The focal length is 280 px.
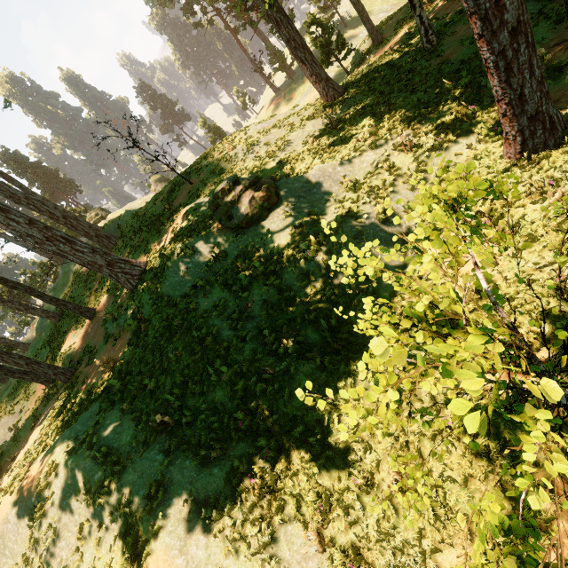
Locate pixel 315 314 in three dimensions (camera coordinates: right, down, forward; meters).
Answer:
(0.99, 0.97, 8.97)

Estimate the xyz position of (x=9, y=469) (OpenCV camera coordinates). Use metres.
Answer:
(-13.19, 8.93, 13.64)

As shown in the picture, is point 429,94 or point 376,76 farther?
point 376,76

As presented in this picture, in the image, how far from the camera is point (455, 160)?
31.8 ft

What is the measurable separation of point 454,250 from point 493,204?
6317 millimetres

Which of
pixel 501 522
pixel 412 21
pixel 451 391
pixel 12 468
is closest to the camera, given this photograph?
pixel 501 522

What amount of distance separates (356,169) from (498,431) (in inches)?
380

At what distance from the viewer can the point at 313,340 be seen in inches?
337

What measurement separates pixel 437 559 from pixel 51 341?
3528 cm

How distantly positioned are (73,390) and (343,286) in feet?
49.5

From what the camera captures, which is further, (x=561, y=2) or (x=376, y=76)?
(x=376, y=76)

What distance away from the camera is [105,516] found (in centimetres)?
820

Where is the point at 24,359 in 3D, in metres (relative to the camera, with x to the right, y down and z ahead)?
(-14.40, 4.21, 15.76)

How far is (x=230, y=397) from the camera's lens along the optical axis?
841cm

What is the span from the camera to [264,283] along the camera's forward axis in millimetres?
10672

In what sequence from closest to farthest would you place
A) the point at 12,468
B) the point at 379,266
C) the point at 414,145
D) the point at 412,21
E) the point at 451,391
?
1. the point at 379,266
2. the point at 451,391
3. the point at 414,145
4. the point at 12,468
5. the point at 412,21

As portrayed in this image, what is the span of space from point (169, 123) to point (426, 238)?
8389cm

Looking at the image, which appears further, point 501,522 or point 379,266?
point 501,522

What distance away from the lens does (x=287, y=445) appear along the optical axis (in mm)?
7098

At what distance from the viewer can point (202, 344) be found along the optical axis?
10031 mm

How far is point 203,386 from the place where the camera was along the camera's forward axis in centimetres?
906

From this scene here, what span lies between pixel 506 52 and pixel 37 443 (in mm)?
21239

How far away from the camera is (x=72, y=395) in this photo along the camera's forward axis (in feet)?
47.4
